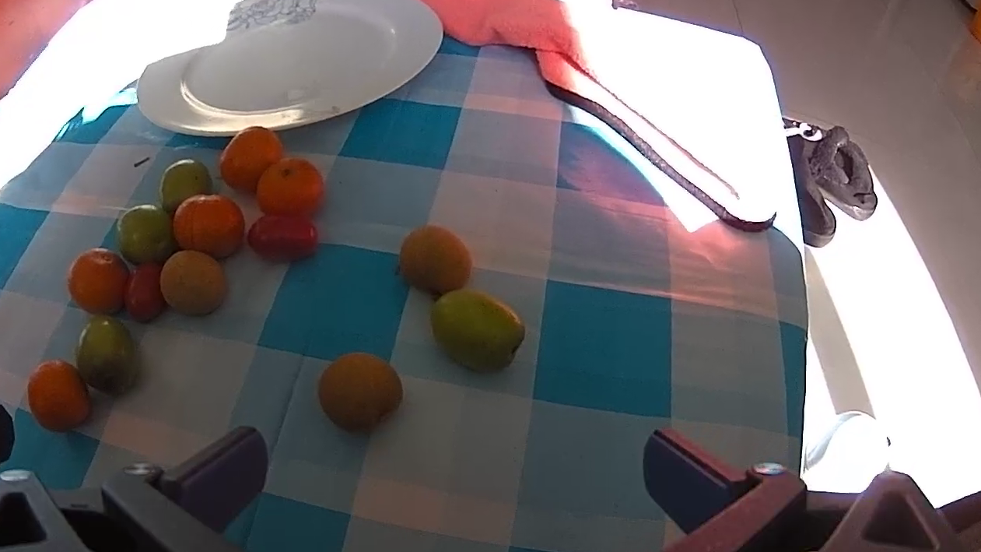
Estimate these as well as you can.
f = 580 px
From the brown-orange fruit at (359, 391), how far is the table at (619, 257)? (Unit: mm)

Around 135 millimeters.

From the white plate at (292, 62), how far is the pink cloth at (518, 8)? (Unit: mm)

Around 151 millimeters.

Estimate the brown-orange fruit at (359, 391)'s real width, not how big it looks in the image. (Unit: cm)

Roughly 3 centimeters.

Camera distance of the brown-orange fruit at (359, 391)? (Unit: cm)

Maybe 20 centimeters.

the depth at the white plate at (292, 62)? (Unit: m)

Estimated at 0.35 meters.

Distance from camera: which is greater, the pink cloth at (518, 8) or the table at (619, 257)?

The pink cloth is further away.

